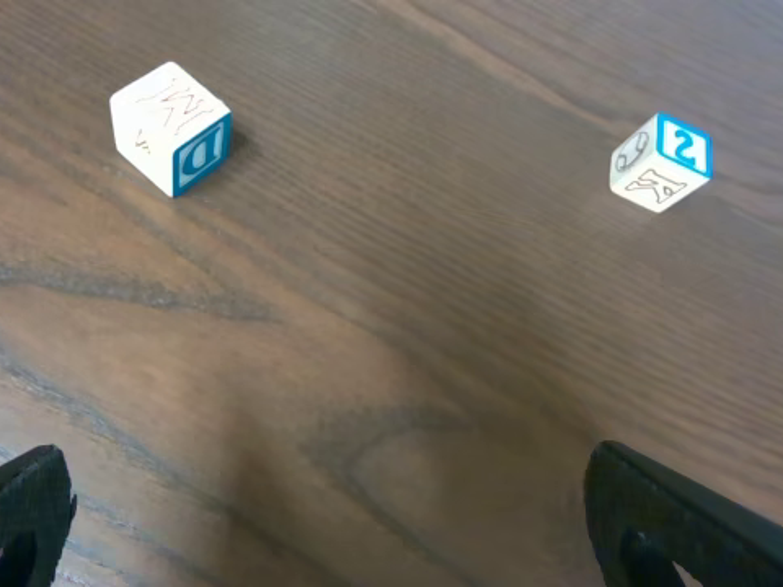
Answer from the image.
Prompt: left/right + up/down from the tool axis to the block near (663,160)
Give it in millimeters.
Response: Adjust 154 millimeters to the right and 26 millimeters up.

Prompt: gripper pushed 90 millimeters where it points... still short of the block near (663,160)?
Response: yes

